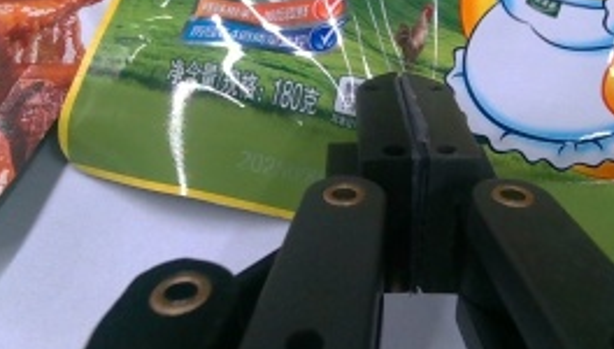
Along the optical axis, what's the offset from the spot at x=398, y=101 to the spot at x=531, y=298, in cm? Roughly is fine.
That's about -4 centimetres.

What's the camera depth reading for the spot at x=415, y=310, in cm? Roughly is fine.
10 centimetres.

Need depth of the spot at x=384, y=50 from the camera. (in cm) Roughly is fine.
It's 10 centimetres away.

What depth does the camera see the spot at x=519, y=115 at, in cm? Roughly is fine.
Somewhere near 10 centimetres.

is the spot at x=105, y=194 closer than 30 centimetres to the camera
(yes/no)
Yes.

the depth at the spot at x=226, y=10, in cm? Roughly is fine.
Around 11 centimetres.

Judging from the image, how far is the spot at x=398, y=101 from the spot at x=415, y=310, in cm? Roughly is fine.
Around 4 centimetres, point to point.

